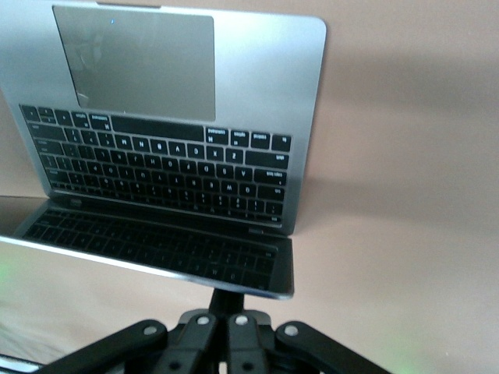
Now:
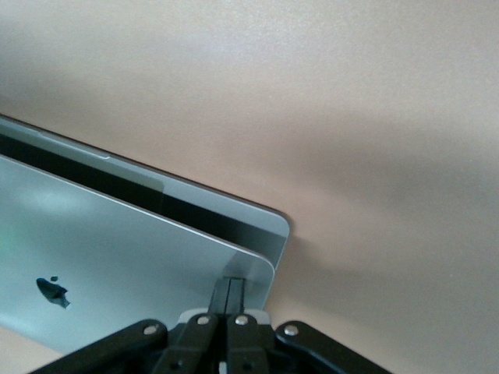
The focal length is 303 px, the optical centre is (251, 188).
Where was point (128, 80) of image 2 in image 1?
out of view
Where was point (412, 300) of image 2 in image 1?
[438, 68]
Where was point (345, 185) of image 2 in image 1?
out of view
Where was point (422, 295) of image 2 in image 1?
[446, 61]
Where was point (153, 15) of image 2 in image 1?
out of view
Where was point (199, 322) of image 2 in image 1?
on the gripper
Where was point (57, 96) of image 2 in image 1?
out of view
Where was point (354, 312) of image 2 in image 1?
[390, 97]
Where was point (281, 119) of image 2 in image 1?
out of view
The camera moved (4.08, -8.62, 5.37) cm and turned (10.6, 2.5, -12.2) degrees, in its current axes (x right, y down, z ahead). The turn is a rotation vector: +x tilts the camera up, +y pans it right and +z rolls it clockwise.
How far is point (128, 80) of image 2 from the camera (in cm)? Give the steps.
Same point in image 1: out of view, so can't triangulate
Depth ≈ 18.0 cm
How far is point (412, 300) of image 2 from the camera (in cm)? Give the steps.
Same point in image 1: (438, 68)
Lens distortion: small
Without the rotation = (438, 68) rotated by (-10.6, -2.5, 12.2) degrees = (427, 168)
Disparity in y = 168 − 300 = -132 px
Pixels from centre = 168 − 188 = -20 px
Depth = (focal length × move down − pixels from centre × move ahead) ÷ disparity = (303 × (-8.62) − (-20) × 5.37) ÷ (-132) = (-2611.86 − (-107.4)) ÷ (-132) = -2504.46 ÷ (-132) = 19.0 cm
